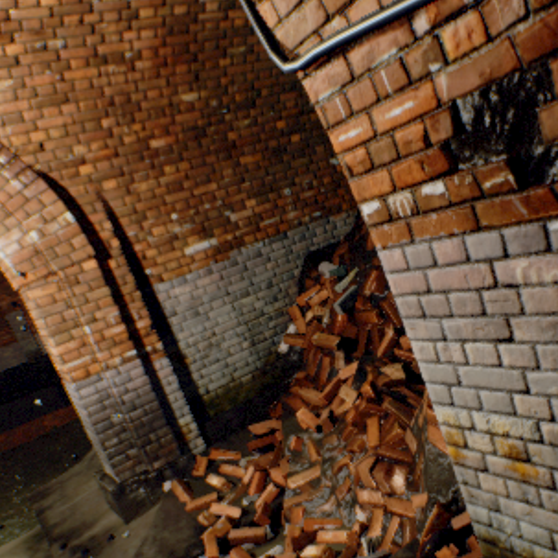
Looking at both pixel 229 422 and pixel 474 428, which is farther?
pixel 229 422

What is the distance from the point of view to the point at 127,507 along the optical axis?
595 centimetres

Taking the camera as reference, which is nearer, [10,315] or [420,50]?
[420,50]

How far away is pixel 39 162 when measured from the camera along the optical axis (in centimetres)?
587

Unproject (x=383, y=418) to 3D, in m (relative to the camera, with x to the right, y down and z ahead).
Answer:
(0.89, 1.18, 4.75)

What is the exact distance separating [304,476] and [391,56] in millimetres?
4189

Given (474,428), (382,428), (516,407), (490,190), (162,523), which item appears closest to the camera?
(490,190)

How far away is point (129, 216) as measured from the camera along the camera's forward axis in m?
6.37

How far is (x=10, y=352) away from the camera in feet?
64.1

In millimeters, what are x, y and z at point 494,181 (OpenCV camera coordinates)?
(594, -262, 1575)

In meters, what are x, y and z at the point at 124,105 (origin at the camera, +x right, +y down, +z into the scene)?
(-1.38, -1.57, 6.06)

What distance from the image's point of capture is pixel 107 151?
6151 mm

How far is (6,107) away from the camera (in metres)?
5.54

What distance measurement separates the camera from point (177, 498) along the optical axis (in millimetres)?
5852

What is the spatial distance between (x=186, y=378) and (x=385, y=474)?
2.93m

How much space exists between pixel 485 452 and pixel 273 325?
5039 mm

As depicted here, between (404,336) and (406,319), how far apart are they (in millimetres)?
3146

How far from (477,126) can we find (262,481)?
4.76 meters

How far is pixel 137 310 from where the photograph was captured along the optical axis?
6.21 meters

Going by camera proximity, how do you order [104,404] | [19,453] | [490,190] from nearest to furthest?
[490,190] < [104,404] < [19,453]

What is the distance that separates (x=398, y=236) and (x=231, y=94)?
16.2 feet

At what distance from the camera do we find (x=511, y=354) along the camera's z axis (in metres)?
1.79

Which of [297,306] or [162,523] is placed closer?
[162,523]
